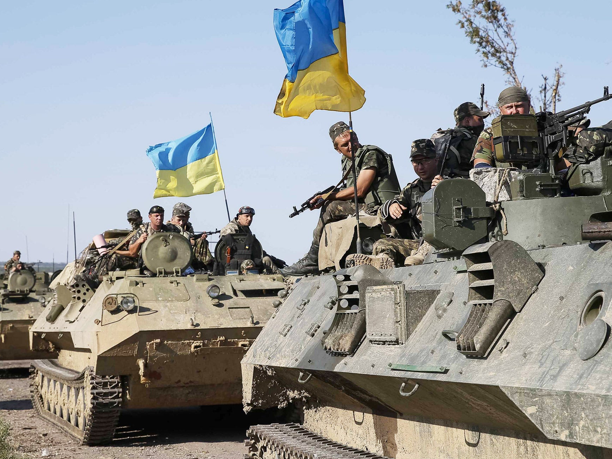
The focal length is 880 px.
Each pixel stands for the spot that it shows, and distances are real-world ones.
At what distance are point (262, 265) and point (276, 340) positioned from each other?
6098mm

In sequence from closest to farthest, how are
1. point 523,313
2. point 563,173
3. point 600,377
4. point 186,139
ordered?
point 600,377, point 523,313, point 563,173, point 186,139

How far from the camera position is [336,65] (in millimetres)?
8769

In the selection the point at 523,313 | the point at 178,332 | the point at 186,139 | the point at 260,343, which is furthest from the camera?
the point at 186,139

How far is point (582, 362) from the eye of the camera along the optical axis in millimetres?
3808

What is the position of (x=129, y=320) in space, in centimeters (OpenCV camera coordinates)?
(-218, 113, 1090)

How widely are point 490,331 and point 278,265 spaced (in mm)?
9841

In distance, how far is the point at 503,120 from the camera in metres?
5.67

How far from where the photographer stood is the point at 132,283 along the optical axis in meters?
11.6

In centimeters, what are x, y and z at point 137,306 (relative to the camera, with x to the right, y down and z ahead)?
(-215, 98, 1118)

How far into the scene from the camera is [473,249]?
4904 millimetres

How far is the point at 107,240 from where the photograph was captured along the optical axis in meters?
15.9

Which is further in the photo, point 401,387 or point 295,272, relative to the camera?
point 295,272

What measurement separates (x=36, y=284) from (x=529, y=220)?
1896 centimetres

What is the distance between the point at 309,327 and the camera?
7.05m

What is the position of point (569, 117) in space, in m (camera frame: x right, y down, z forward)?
(1.81, -0.77, 6.05)

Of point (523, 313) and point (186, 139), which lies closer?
point (523, 313)

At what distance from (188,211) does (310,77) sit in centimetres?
621

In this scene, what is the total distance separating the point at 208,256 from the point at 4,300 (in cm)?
767

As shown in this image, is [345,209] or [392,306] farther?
[345,209]

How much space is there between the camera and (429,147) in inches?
295

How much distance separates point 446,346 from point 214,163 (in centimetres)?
1146

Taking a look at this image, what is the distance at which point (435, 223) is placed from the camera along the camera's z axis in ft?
17.9
